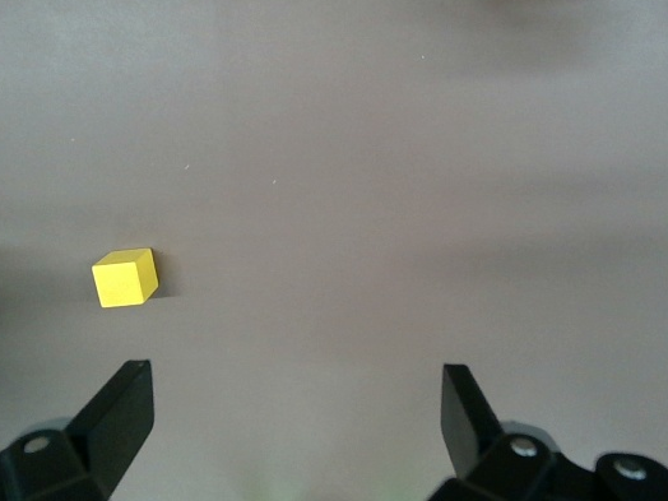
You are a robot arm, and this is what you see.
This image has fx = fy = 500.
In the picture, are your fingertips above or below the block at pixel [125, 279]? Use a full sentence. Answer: The fingertips appear below the block at pixel [125, 279] in the picture.
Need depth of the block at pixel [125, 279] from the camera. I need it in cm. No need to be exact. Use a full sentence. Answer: The distance from the camera to the block at pixel [125, 279] is 53 cm.
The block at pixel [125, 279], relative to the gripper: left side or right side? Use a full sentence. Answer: To reach the block at pixel [125, 279], the hand has to go left.
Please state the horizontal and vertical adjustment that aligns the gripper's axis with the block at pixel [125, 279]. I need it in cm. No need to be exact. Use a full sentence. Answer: In the gripper's frame, pointing the fingers straight at the block at pixel [125, 279] calls for a shift of 21 cm to the left and 7 cm down.
